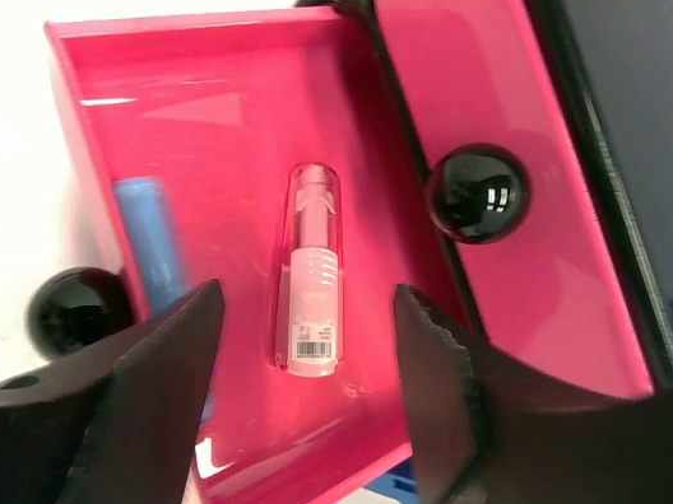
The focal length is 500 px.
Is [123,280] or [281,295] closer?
[123,280]

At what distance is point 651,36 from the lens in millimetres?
169

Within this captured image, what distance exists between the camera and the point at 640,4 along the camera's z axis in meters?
0.169

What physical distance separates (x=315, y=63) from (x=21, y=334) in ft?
0.551

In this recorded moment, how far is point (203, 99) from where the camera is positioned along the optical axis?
18.8cm

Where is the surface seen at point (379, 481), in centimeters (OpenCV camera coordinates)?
(1.8, 9.8, 21.5)

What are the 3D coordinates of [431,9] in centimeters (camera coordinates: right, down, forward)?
(3.1, -7.9, 15.9)

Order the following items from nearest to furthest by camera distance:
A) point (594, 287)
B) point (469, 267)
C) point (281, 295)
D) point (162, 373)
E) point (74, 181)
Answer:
point (162, 373) → point (594, 287) → point (469, 267) → point (281, 295) → point (74, 181)

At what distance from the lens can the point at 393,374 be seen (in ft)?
0.721

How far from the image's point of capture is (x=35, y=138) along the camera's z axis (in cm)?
21.8

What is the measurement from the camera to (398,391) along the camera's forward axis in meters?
0.218

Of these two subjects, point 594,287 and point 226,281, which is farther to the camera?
point 226,281

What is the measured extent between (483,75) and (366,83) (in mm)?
73

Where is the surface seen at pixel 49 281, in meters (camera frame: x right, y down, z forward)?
(-0.086, 0.009, 0.146)

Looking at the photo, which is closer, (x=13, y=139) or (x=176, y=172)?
(x=176, y=172)

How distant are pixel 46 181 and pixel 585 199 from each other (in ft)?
0.703

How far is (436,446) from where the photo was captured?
0.096 m

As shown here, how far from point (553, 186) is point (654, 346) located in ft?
0.171

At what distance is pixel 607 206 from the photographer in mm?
136

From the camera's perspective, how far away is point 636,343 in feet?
0.459

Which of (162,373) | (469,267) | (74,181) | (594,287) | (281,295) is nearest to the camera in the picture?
(162,373)

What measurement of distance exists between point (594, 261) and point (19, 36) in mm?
252

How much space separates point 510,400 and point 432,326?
0.140 feet
